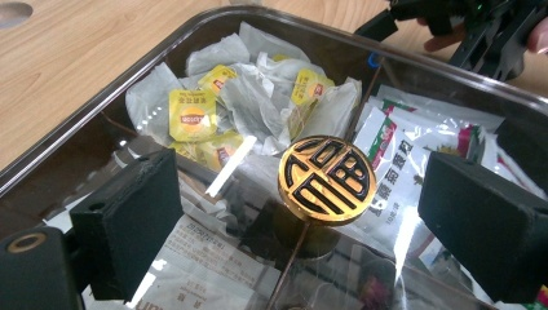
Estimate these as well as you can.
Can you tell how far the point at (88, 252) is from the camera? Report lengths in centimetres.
Around 6.2cm.
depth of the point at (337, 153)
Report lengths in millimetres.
Around 98mm.
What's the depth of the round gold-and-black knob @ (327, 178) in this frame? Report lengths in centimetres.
9.3cm.
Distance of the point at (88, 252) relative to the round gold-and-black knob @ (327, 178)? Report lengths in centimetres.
It's about 6.8cm.
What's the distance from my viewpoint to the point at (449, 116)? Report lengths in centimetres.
About 18.7cm from the camera.
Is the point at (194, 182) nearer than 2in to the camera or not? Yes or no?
no
